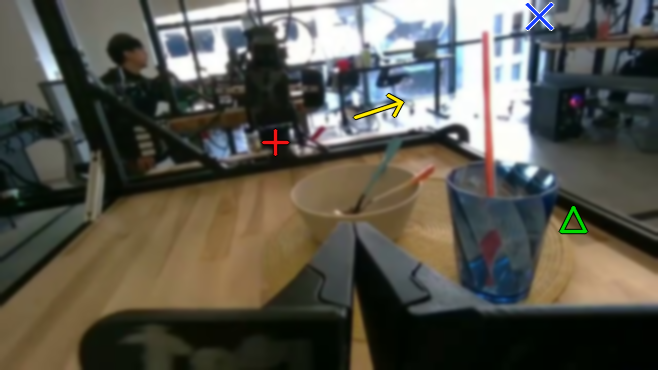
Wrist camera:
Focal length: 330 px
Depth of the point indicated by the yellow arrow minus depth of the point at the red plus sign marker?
My estimate is 426cm.
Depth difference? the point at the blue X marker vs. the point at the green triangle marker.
by 343cm
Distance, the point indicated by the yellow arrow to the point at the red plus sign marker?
Around 457cm, point to point.
